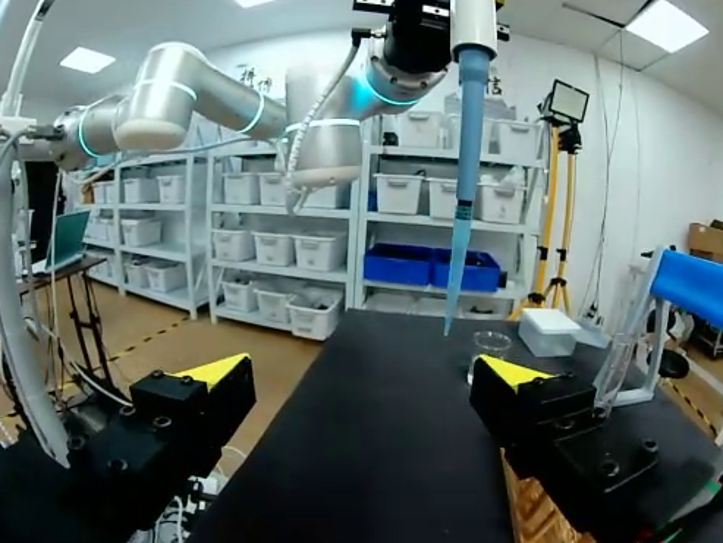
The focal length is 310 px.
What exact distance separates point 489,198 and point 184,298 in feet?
8.34

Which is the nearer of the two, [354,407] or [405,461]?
[405,461]

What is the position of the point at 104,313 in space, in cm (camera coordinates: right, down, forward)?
(-237.7, 43.8, 212.3)

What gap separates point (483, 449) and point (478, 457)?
0.02 meters

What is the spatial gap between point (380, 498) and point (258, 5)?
295.9 centimetres

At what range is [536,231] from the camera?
1693 mm

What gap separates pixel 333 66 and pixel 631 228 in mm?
2957

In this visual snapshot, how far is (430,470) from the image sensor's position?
0.987 feet

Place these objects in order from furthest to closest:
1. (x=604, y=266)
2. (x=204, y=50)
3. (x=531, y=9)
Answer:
(x=204, y=50)
(x=604, y=266)
(x=531, y=9)

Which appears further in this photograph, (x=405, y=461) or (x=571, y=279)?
(x=571, y=279)

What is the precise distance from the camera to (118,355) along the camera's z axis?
1578mm

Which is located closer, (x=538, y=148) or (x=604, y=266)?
(x=538, y=148)

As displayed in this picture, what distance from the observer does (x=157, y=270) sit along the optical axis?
2455 millimetres

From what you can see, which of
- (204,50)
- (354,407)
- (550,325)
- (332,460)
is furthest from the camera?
(204,50)

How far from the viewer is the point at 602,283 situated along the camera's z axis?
2131 mm

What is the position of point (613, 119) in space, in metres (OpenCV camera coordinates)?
(2.232, -1.289, 1.793)

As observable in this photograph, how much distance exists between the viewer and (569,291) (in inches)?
86.74

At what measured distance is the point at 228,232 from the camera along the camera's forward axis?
6.938 feet

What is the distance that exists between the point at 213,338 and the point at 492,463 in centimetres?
219.5

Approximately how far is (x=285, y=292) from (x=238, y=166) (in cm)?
121.9

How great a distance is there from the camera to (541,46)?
1800 millimetres

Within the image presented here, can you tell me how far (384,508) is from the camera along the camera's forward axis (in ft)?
0.81

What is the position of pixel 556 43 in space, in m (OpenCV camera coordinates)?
(1.730, -1.975, 1.754)
